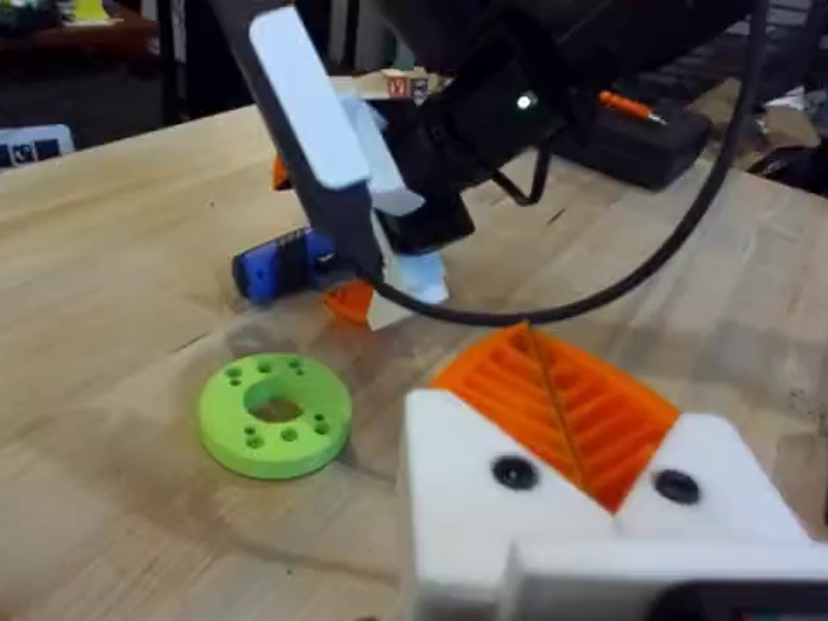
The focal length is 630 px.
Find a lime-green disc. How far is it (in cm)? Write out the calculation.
Position in the image: (273, 414)
Edges: (197, 416), (351, 416)
Apparent size = 351 - 197 = 154 px
True size ≈ 8.7 cm
Depth = focal length * true size / apparent size = 630 * 8.7 / 154 = 35.6 cm
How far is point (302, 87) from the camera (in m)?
0.264
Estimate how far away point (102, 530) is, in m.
0.311
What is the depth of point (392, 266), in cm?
40.5
